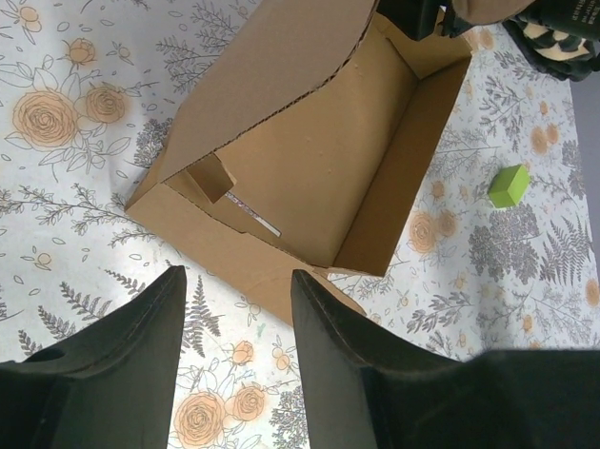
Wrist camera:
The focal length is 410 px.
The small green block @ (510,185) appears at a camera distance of 19 inches.
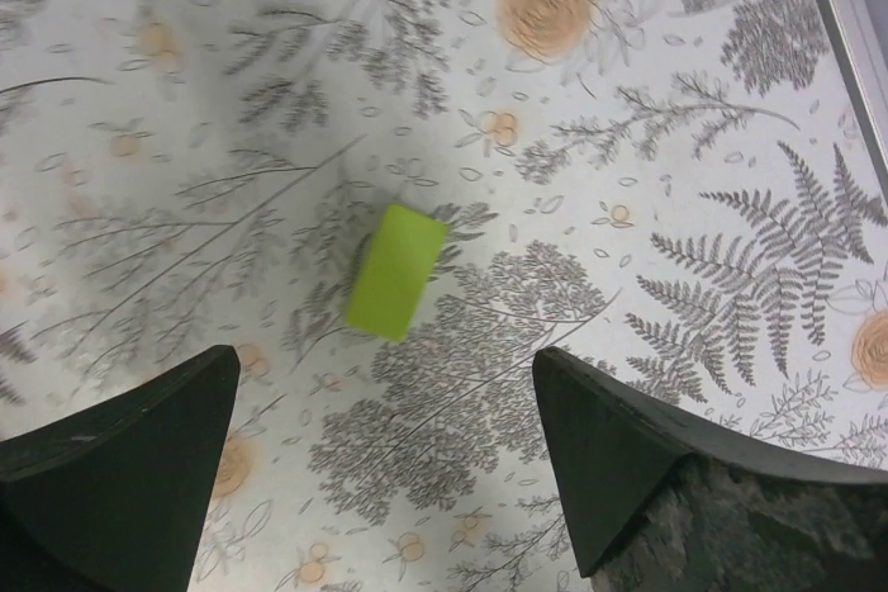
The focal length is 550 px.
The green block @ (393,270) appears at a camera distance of 8 inches.
